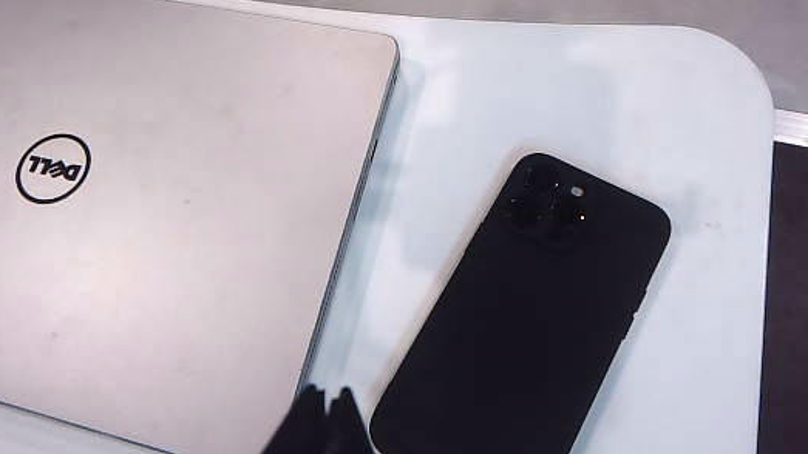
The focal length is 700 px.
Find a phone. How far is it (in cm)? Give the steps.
Location: (527, 323)
Endpoints: (437, 300), (603, 379)
Apparent span = √((603 − 437)² + (379 − 300)²) = 184 px
Physical span ≈ 8.1 cm
Distance = focal length × physical span ÷ apparent span = 700 × 8.1 ÷ 184 = 30.8 cm
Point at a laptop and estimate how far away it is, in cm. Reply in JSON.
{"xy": [127, 195], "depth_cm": 36.2}
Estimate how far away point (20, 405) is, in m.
0.32
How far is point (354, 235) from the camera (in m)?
0.36
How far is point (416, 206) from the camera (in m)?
0.36
